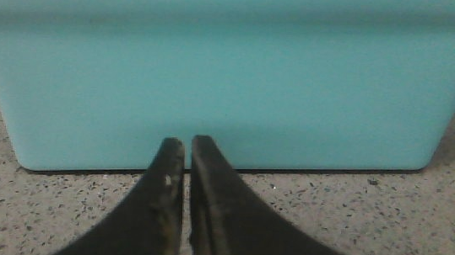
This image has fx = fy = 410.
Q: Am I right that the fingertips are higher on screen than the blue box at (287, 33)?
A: no
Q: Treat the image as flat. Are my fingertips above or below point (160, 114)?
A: below
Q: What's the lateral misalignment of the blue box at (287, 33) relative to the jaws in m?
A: 0.045 m to the right
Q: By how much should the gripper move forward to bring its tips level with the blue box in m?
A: 0.074 m
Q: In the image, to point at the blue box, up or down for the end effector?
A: up
